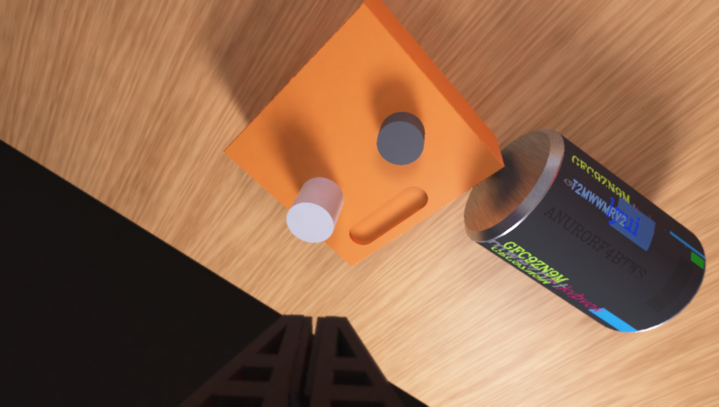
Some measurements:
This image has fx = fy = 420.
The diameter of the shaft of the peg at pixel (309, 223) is 3 cm.
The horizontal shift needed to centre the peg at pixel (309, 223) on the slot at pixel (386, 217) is 4 cm.
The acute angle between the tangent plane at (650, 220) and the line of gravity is 27°.
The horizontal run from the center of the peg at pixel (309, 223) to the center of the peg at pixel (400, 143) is 6 cm.
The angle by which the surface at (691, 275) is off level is 42°.
